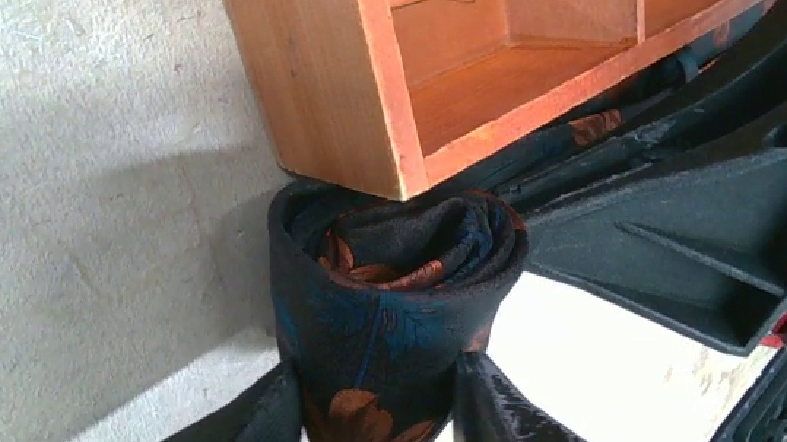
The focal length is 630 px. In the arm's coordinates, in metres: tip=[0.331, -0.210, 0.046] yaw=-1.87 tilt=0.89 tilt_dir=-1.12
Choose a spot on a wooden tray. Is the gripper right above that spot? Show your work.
Wooden tray: pixel (440, 21)
Where the gripper would land: (388, 365)
Offset right in the image ≈ 0.044 m
Offset up in the image ≈ 0.082 m
Image right, in the arm's axes = (cos(yaw), sin(yaw)) = (cos(-1.87), sin(-1.87)) = (-0.295, -0.956)
Image up, in the arm's axes = (-sin(yaw), cos(yaw)) = (0.956, -0.295)
Move = offset right * image right + offset up * image up = 0.044 * (-0.295, -0.956) + 0.082 * (0.956, -0.295) = (0.065, -0.066) m
Goal = tip + move = (0.331, -0.210) + (0.065, -0.066) = (0.396, -0.276) m
Distance to move = sqrt(0.065^2 + (-0.066)^2) = 0.093 m
Lined up (within 0.02 m)? 0.093 >= 0.02, so no
